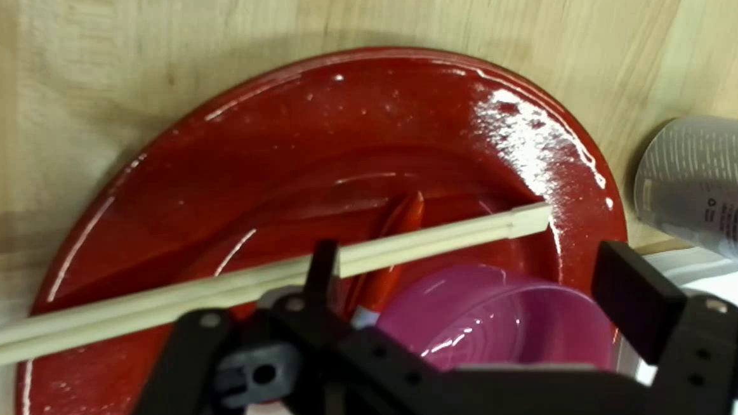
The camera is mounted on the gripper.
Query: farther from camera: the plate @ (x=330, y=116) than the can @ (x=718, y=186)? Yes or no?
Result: no
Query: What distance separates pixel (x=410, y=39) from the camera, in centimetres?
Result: 17.8 centimetres or so.
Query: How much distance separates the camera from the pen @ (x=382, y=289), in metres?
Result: Roughly 0.195 metres.
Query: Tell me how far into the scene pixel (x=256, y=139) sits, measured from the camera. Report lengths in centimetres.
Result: Pixel (x=256, y=139) sits about 15.3 centimetres away.
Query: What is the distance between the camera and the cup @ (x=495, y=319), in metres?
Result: It's 0.232 metres away.
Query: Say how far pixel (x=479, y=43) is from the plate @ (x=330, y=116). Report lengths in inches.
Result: It comes to 2.9 inches.
